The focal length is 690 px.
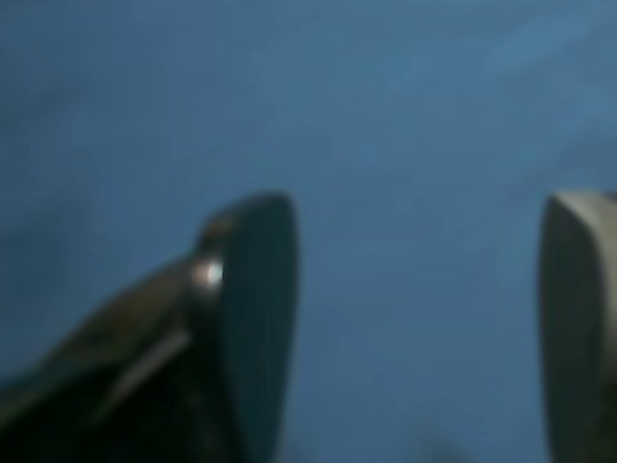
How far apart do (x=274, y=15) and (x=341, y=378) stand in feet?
0.369

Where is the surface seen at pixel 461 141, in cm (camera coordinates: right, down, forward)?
(4.9, -2.8, 21.7)

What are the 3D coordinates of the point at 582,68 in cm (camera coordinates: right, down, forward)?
(9.3, -5.6, 22.7)

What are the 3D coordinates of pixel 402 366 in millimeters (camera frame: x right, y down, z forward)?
(28, 40, 199)

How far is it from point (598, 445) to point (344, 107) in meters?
0.151

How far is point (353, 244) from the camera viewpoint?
207 mm

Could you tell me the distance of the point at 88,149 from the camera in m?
0.208

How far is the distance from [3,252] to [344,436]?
104mm

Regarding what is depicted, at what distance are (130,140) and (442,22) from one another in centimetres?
10.4

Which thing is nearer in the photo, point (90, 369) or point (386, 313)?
point (90, 369)

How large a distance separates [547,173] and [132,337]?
167 millimetres

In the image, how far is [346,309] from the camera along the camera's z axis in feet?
0.662

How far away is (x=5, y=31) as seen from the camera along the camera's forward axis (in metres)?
0.214

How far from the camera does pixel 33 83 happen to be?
21.1 cm

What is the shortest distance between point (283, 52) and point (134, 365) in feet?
0.509

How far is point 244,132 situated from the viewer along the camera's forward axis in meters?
0.213

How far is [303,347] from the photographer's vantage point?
198 mm

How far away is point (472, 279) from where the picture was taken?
207mm

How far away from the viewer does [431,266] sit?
0.678 feet
